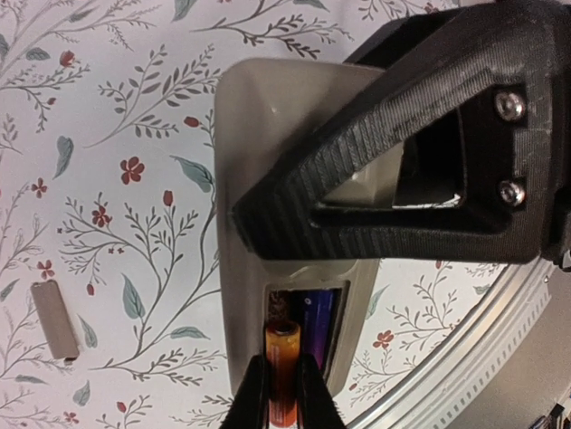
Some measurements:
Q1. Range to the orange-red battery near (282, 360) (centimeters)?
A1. 8.6 cm.

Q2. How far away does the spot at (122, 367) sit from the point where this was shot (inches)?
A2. 7.2 in.

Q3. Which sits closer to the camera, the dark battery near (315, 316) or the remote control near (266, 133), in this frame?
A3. The remote control.

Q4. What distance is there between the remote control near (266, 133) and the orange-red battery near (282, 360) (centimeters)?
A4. 6.5 cm.

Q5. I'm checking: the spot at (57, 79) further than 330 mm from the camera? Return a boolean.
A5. False

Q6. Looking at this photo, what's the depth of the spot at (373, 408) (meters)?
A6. 0.242 m.

